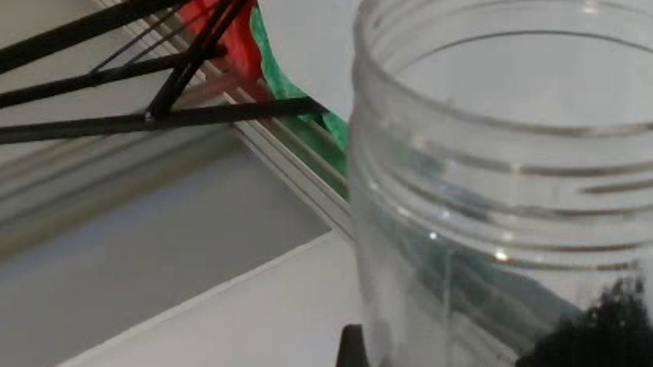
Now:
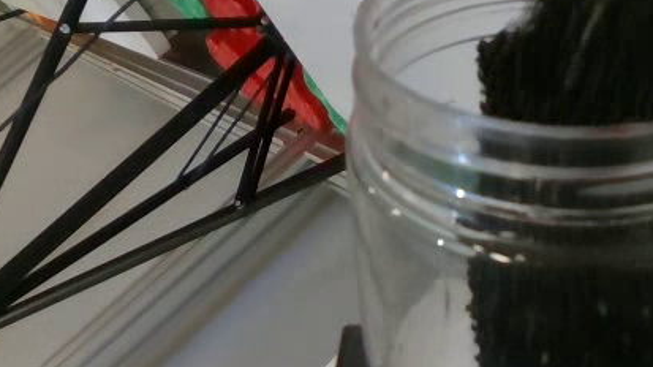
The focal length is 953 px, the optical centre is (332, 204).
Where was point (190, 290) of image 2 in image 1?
[66, 187]
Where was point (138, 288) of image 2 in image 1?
[13, 169]
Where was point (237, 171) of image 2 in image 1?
[154, 87]
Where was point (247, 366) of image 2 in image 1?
[101, 279]
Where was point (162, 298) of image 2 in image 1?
[35, 186]
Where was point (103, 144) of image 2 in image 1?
[17, 18]
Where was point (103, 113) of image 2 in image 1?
out of view
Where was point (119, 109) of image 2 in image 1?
out of view
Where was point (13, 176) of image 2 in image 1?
out of view
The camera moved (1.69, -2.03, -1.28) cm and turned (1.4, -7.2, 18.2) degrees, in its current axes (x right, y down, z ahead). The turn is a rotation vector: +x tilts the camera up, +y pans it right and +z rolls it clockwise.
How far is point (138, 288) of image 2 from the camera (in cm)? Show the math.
Same point in image 1: (13, 169)
Lens distortion: small
With the camera's turn undone = (13, 169) rotated by (-1.4, 7.2, -18.2) degrees = (148, 272)
Disparity in y = 272 - 288 = -16 px
Pixels from centre = 272 - 204 = 68 px
Depth = (focal length · move down - pixels from centre · move ahead) / disparity = (953 · (-2.03) - 68 · (-1.28)) / (-16) = (-1934.59 - (-87.04)) / (-16) = -1847.55 / (-16) = 115.5 cm
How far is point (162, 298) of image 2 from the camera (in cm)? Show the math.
Same point in image 1: (35, 186)
Lens distortion: small
With the camera's turn undone = (35, 186) rotated by (-1.4, 7.2, -18.2) degrees = (172, 282)
Disparity in y = 282 - 298 = -16 px
Pixels from centre = 282 - 204 = 78 px
Depth = (focal length · move down - pixels from centre · move ahead) / disparity = (953 · (-2.03) - 78 · (-1.28)) / (-16) = (-1934.59 - (-99.84)) / (-16) = -1834.75 / (-16) = 114.7 cm
